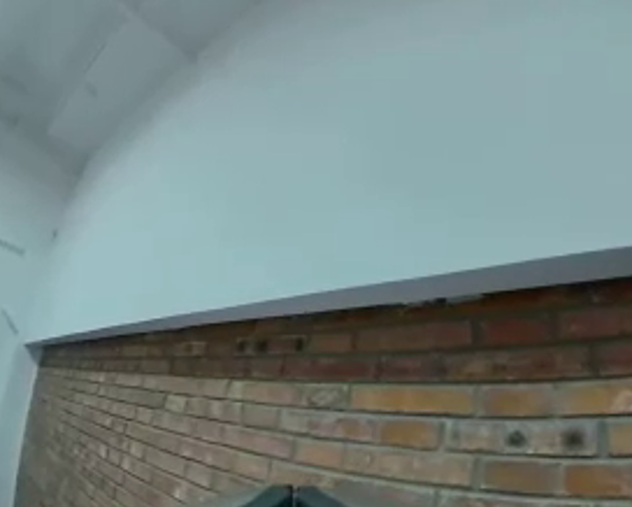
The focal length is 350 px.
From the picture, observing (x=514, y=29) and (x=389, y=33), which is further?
(x=389, y=33)

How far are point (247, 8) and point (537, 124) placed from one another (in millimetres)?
1710

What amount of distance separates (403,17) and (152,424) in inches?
53.98

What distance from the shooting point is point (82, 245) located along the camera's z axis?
1731 millimetres

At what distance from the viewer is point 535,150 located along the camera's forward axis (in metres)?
0.488

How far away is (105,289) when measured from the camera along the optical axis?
1.240 m

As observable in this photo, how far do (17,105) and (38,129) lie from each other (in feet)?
0.838

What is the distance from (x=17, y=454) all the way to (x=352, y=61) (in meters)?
2.935

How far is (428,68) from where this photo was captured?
0.700 metres

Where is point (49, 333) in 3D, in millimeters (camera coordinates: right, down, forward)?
(-1433, 393, 1581)

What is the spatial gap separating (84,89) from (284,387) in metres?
2.479

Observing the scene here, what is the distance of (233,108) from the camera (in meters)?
1.187

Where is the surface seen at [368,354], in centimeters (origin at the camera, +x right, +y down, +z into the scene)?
(10.2, 19.3, 65.6)

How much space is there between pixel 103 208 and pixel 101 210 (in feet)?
0.121

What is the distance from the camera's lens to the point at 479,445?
0.469 meters

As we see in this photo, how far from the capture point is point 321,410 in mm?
658

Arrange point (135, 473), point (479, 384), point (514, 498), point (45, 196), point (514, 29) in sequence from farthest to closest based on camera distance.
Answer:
point (45, 196)
point (135, 473)
point (514, 29)
point (479, 384)
point (514, 498)

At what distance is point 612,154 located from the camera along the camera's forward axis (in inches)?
16.38

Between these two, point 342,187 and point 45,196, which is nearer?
point 342,187

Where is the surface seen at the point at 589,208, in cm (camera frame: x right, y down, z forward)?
(36.1, -7.0, 40.9)

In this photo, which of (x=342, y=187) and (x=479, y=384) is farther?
(x=342, y=187)

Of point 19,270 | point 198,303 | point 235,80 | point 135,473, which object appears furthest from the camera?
point 19,270

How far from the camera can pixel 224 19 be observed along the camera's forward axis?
67.05 inches
